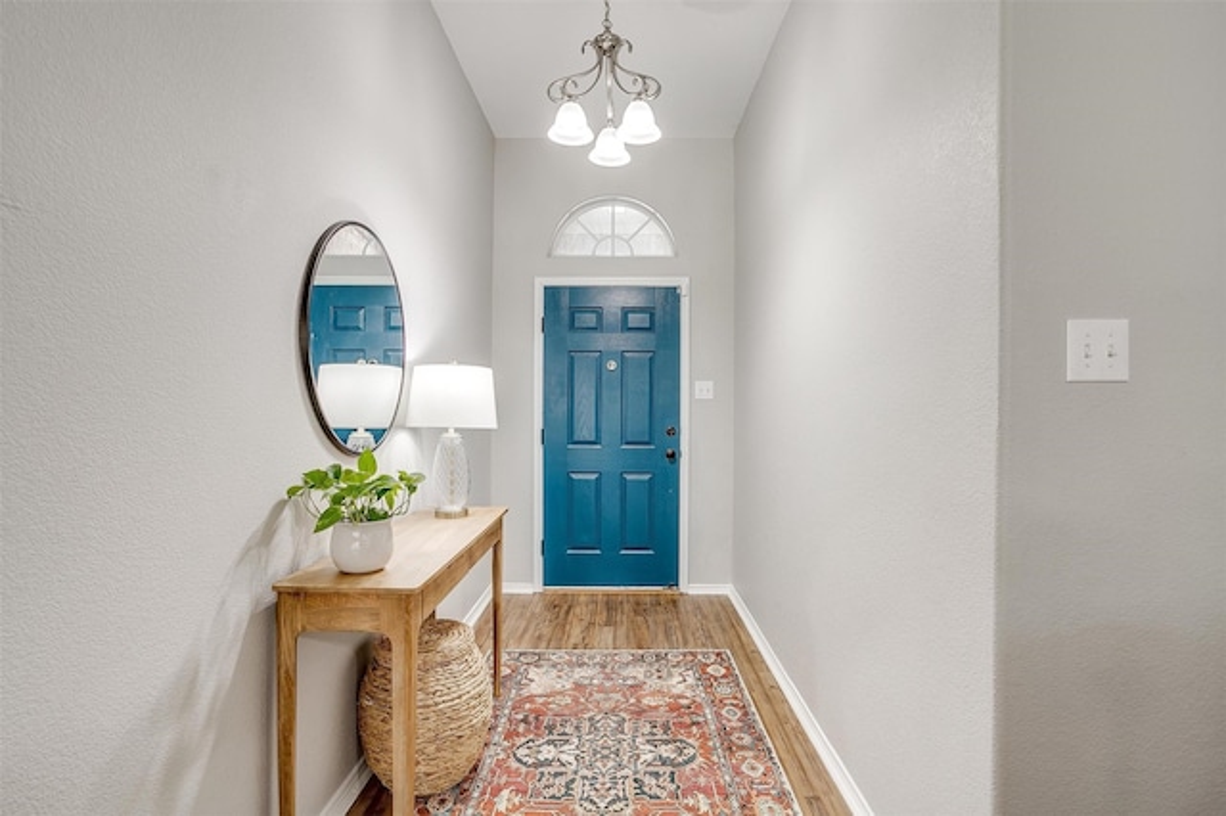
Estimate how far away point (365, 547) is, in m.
1.514
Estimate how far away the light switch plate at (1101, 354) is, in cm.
113.3
